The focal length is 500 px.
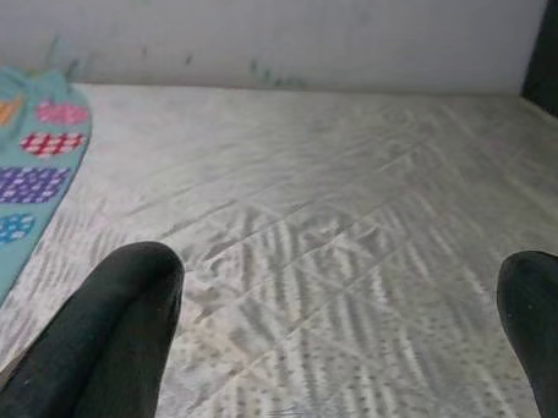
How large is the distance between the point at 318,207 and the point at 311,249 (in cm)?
13.8

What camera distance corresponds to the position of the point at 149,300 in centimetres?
8.6

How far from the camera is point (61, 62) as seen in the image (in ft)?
4.668

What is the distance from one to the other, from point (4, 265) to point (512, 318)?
750mm

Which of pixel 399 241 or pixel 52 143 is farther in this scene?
pixel 52 143

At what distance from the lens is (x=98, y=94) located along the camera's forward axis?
132.9 cm

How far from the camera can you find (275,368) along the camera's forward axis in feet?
1.832

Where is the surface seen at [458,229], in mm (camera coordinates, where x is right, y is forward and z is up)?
(313, 846, -35)

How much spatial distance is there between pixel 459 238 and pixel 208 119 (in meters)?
0.691

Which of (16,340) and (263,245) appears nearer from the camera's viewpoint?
(16,340)

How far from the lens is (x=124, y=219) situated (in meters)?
0.824

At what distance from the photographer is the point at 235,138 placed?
1.141 m

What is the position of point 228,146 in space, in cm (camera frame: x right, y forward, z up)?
(-11.1, 109.7, 13.6)

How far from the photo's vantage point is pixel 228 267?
722mm

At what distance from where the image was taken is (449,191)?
0.971 metres

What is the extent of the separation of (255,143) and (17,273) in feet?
1.884

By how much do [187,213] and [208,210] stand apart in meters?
0.035

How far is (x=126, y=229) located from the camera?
0.799 m

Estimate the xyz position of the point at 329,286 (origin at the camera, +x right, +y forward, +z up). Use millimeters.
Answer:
(72, 691, -110)

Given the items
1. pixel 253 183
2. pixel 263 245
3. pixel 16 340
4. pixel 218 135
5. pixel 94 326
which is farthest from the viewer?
pixel 218 135

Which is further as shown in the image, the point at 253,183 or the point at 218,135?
the point at 218,135

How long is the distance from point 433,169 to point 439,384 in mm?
607

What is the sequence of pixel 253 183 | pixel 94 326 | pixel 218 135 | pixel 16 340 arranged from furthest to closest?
pixel 218 135 > pixel 253 183 > pixel 16 340 > pixel 94 326
